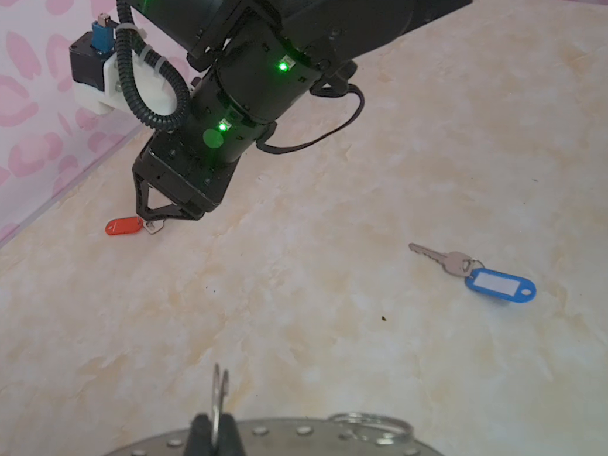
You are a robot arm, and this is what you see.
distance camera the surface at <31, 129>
It's roughly 43.8 cm from the lens.
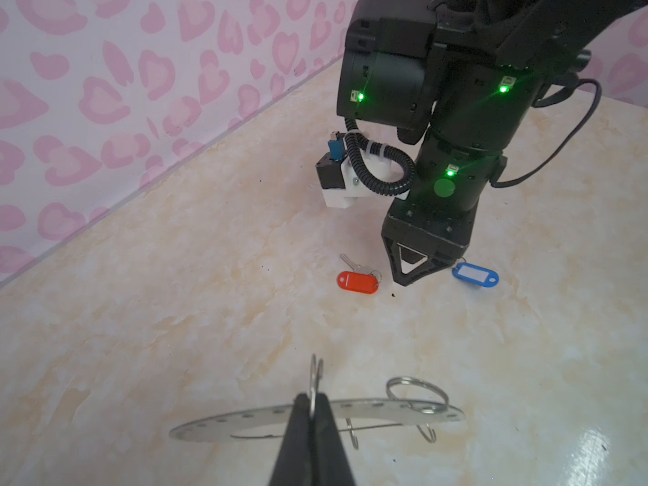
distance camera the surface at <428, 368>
It's roughly 31.6 cm from the lens.
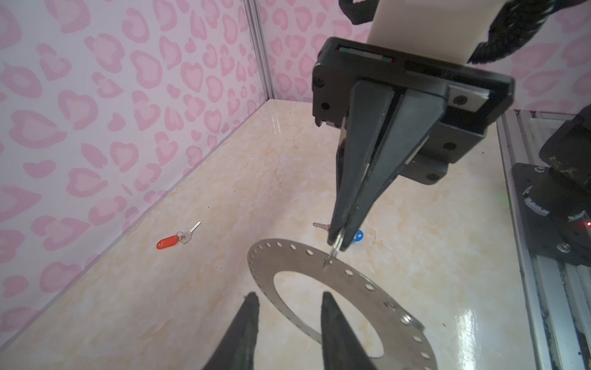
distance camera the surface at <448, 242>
It's roughly 35.2 cm from the lens.
